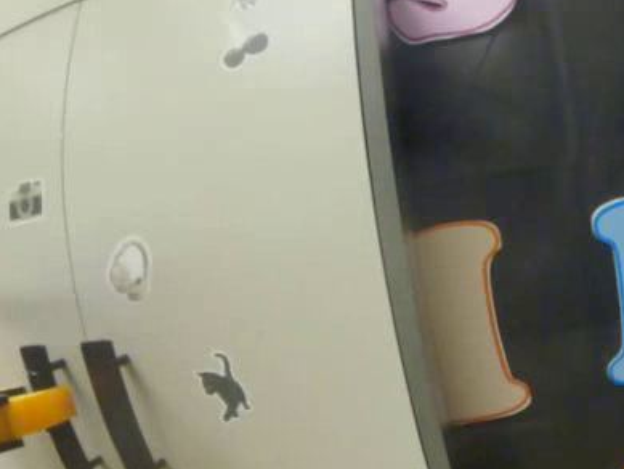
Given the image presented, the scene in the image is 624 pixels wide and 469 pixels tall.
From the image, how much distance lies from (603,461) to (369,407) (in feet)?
1.72

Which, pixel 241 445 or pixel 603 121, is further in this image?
pixel 603 121

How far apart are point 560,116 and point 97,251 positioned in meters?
0.58

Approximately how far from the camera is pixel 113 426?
1.204 ft

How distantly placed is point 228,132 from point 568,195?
1.526 ft

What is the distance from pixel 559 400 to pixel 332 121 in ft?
1.80

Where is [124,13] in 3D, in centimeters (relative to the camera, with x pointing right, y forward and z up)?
(-19.2, 41.4, 21.9)

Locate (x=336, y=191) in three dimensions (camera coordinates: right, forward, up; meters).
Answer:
(0.016, 0.366, 0.034)

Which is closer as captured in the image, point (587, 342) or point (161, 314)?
point (161, 314)

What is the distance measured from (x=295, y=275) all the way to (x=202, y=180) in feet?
0.35

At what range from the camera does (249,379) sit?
1.229ft

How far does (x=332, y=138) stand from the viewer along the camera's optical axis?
1.208 feet

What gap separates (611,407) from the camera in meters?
0.61

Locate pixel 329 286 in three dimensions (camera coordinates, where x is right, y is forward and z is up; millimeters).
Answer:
(12, 363, -41)

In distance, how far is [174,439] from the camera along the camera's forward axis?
0.39 metres

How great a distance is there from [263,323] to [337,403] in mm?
84

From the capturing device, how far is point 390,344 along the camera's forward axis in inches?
13.92

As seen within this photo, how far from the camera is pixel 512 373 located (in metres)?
0.64

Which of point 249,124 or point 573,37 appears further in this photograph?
point 573,37

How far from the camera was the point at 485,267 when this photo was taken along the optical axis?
2.116 ft

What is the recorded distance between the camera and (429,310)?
2.172 feet
